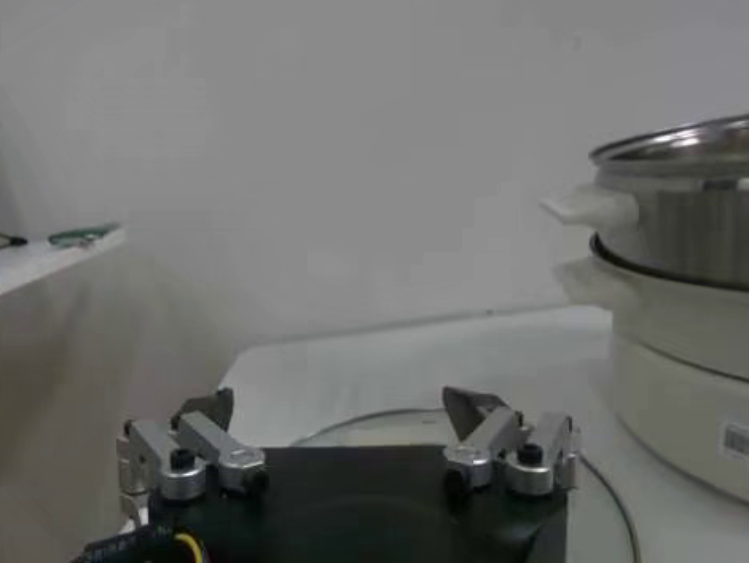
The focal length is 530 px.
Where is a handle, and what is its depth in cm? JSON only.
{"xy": [596, 208], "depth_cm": 34.8}
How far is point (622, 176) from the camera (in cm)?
34.5
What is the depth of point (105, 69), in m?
0.706
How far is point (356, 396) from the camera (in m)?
0.560
